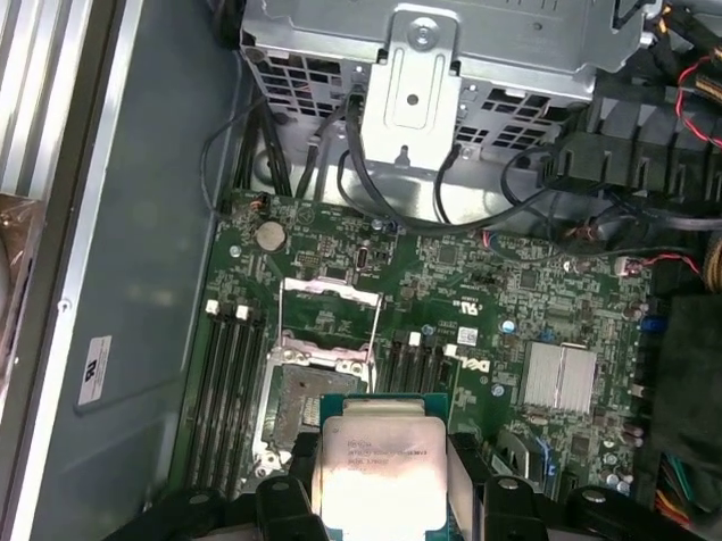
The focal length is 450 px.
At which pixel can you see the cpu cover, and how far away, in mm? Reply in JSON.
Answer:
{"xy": [329, 306], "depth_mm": 312}

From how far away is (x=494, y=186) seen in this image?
331 millimetres

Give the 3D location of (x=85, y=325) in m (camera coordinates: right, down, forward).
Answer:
(-0.117, 0.023, 0.189)

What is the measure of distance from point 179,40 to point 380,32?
103 mm

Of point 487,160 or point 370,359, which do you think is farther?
point 487,160

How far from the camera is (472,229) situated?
306 millimetres

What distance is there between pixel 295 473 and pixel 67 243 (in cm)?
12.0

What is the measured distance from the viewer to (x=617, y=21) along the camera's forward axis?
0.20m

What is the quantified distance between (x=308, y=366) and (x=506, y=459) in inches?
5.36

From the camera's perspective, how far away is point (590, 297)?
311 millimetres

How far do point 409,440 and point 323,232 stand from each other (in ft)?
0.62

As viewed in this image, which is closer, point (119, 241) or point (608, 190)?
point (119, 241)

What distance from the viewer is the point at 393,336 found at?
11.69 inches

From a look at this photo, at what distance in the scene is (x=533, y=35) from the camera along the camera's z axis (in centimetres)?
24.1

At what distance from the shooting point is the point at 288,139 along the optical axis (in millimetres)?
339

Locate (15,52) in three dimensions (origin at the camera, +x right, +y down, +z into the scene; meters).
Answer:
(-0.276, -0.174, 0.357)

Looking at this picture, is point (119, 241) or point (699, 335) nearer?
point (119, 241)

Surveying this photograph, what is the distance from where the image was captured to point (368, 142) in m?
0.24
